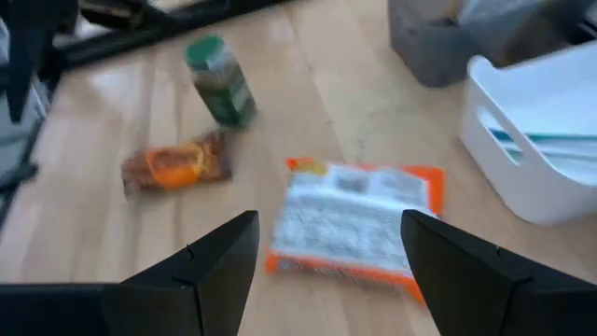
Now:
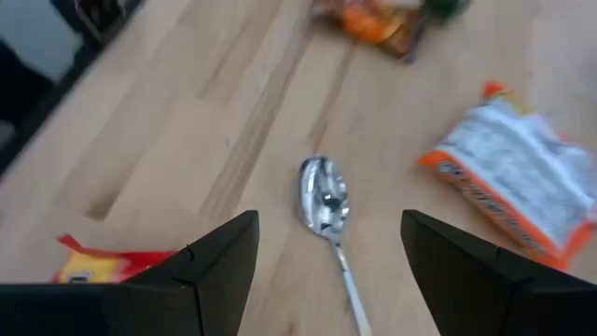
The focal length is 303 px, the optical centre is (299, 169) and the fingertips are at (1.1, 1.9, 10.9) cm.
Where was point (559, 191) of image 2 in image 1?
[386, 220]
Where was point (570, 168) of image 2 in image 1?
[387, 190]
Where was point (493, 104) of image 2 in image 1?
[295, 179]
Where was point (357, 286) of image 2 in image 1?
out of view
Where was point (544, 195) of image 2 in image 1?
[372, 234]
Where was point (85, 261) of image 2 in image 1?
out of view
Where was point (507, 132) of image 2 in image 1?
[313, 200]
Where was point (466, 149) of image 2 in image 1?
[288, 238]
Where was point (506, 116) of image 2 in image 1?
[308, 185]
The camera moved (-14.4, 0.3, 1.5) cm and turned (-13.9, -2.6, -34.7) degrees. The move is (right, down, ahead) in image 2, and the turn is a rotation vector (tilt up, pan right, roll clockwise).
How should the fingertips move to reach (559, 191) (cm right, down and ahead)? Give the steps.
Match in image 1: (386, 220)
Lens distortion: small
Corrected for the turn = (386, 220) rotated by (13.9, 2.6, 34.7) degrees = (375, 194)
Shift in x = 375 − 559 = -184 px
Pixels from centre = 375 − 299 = 76 px
Depth = (focal length × move right − pixels from centre × move ahead) / shift = (303 × (-14.4) − 76 × 1.5) / (-184) = (-4363.2 − 114) / (-184) = -4477.2 / (-184) = 24.3 cm
Right of the camera ≈ 21.1 cm
Down from the camera ≈ 1.8 cm
From the fingertips = (right, down, depth) − fingertips = (21.1, 1.8, 24.3) − (1.1, 1.9, 10.9) = (20.0, -0.1, 13.4) cm
Would closing now pinch that exact spot? no
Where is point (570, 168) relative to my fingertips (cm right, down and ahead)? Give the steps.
Match in image 1: (387, 190)
Lens distortion: small
Corrected for the turn = (387, 190) rotated by (13.9, 2.6, 34.7) degrees = (394, 171)
Shift in x = 394 − 570 = -176 px
Pixels from centre = 394 − 299 = 95 px
Depth = (focal length × move right − pixels from centre × move ahead) / shift = (303 × (-14.4) − 95 × 1.5) / (-176) = (-4363.2 − 142.5) / (-176) = -4505.7 / (-176) = 25.6 cm
Right of the camera ≈ 23.2 cm
Down from the camera ≈ -0.1 cm
From the fingertips = (right, down, depth) − fingertips = (23.2, -0.1, 25.6) − (1.1, 1.9, 10.9) = (22.1, -2.0, 14.7) cm
Would closing now pinch that exact spot? no
